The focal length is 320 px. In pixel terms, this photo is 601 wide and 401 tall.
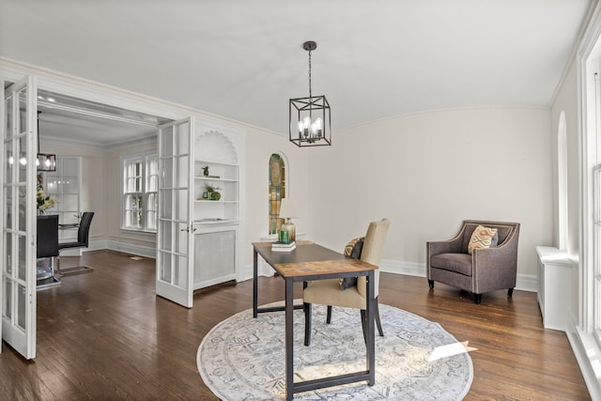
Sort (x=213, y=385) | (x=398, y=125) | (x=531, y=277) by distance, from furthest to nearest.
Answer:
1. (x=398, y=125)
2. (x=531, y=277)
3. (x=213, y=385)

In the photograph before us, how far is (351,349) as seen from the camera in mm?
2539

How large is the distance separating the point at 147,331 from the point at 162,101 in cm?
262

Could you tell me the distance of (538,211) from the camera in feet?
13.7

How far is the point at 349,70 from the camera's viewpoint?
328 cm

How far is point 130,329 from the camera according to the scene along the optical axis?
295 centimetres

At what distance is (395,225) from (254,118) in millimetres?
2839

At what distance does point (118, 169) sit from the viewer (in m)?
7.43

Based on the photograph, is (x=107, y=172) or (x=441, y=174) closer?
(x=441, y=174)

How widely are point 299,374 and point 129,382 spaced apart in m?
1.12

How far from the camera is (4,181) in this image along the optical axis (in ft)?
8.55

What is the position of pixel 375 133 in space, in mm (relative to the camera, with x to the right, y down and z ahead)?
(1275, -1138, 5402)

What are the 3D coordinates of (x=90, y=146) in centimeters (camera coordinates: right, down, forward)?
(-485, -124, 731)

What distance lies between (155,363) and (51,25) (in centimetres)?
261

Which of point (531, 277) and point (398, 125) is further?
point (398, 125)

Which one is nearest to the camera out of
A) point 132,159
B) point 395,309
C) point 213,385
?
point 213,385

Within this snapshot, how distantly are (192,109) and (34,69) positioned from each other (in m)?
1.70

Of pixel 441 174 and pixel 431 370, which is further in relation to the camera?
pixel 441 174

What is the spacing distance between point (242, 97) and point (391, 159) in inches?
105

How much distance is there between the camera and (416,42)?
2.71 metres

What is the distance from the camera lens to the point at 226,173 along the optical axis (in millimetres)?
4930

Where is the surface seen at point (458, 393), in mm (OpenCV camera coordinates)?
(980, 1198, 1959)

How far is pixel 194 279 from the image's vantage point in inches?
164
